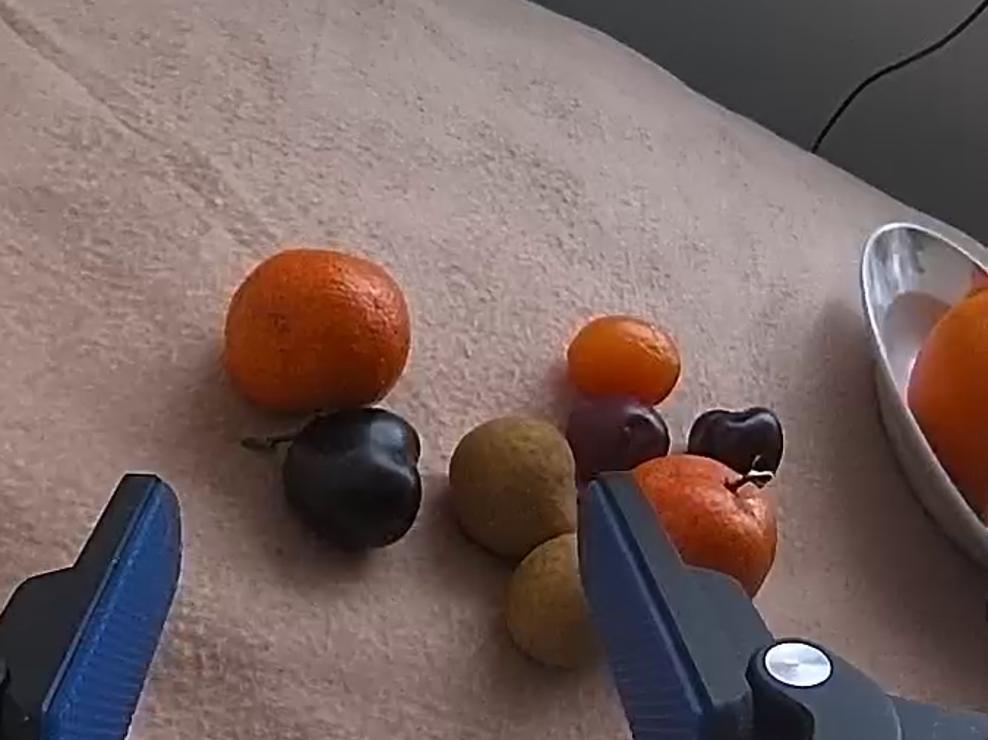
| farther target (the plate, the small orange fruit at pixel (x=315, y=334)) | The plate. |
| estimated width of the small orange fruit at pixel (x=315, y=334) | 1.4 in. |
